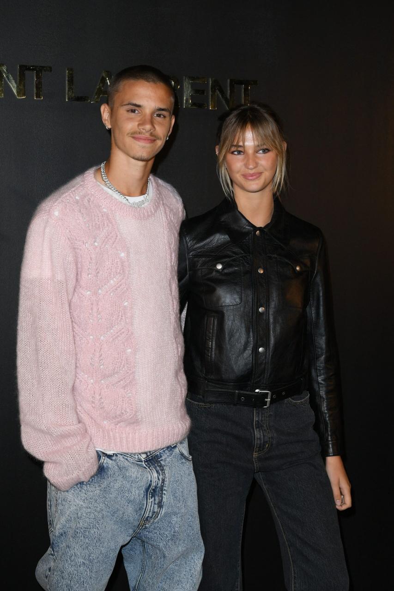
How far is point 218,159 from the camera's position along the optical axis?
219cm

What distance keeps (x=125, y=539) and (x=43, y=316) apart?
704mm

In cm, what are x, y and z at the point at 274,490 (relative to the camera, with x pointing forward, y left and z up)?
(211, -26, -65)

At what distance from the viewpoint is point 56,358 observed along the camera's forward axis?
1.73m

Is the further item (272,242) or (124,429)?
(272,242)

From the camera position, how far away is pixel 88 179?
1.90 metres

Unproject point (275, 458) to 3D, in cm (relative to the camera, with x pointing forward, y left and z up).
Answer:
(205, -25, -53)

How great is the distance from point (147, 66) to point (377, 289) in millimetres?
1477

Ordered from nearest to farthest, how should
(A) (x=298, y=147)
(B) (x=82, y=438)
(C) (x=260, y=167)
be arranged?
(B) (x=82, y=438) < (C) (x=260, y=167) < (A) (x=298, y=147)

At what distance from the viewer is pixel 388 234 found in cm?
283

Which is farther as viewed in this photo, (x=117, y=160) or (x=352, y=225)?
(x=352, y=225)

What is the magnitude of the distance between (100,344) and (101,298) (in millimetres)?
130

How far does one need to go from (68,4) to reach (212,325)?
135 centimetres

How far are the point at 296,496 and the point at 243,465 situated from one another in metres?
0.20

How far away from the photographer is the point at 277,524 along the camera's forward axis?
2.13 m

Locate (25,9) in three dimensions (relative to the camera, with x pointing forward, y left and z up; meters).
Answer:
(2.35, 0.64, 1.06)

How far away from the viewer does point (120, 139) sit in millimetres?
1923

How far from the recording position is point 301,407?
2.13m

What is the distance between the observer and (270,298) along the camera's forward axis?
2092 mm

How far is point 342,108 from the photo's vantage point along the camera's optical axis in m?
2.71

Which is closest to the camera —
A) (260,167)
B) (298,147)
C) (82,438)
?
(82,438)

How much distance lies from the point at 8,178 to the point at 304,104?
1.26 m

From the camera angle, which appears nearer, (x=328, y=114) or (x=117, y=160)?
(x=117, y=160)
